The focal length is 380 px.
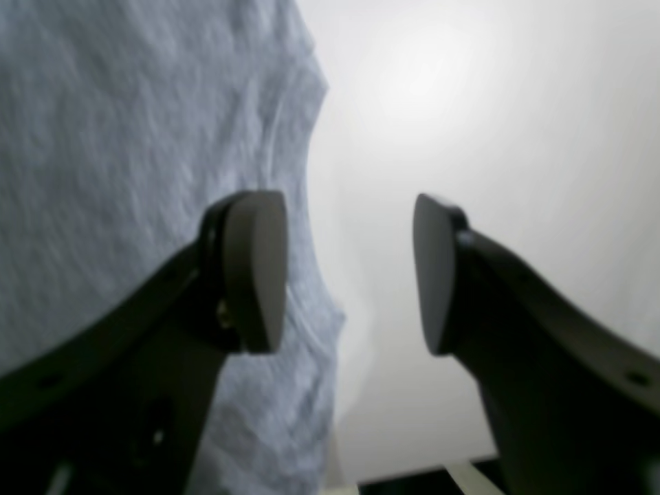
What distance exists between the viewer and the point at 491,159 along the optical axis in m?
0.262

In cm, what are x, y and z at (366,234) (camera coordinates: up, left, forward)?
(0.9, -2.4, 24.3)

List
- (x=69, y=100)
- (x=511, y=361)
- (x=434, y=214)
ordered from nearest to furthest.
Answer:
(x=511, y=361) → (x=434, y=214) → (x=69, y=100)

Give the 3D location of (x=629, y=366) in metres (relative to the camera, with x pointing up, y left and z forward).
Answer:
(-0.017, -0.043, 0.052)

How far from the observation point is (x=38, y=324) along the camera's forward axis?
0.671 feet

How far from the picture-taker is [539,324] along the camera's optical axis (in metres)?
0.062

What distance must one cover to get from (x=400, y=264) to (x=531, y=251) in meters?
0.105

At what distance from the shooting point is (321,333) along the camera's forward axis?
0.239 meters

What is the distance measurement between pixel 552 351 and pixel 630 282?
312 mm

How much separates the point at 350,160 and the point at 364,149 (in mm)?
12

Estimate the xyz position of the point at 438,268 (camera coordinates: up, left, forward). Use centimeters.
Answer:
(-0.5, -2.7, 9.3)

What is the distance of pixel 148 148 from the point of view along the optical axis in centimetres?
21.5

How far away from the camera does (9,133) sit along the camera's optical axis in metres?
0.200

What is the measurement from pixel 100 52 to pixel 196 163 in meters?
0.075

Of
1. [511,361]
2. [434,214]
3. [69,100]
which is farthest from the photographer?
[69,100]

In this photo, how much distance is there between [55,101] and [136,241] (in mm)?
83

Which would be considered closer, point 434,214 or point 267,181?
point 434,214

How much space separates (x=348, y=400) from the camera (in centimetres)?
24.3

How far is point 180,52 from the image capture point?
21.7 centimetres

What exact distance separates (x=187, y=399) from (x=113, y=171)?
0.567 ft

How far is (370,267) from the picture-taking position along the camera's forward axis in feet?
0.801

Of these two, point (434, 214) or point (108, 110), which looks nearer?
point (434, 214)

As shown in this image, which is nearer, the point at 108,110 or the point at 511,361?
the point at 511,361
